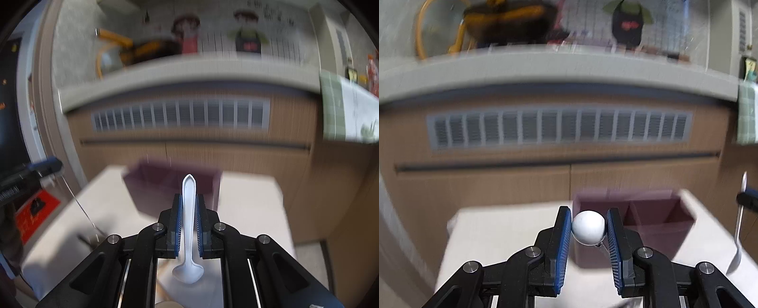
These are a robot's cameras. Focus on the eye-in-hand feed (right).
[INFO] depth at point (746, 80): 28.0 inches
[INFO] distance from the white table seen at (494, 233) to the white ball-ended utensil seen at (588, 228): 12.9 inches
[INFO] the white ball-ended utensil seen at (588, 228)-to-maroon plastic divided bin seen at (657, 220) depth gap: 9.0 inches
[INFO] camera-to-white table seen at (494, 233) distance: 14.6 inches
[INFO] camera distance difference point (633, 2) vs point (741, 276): 21.3 inches
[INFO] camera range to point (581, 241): 4.4 inches
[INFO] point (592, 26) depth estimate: 31.8 inches
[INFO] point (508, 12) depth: 16.3 inches
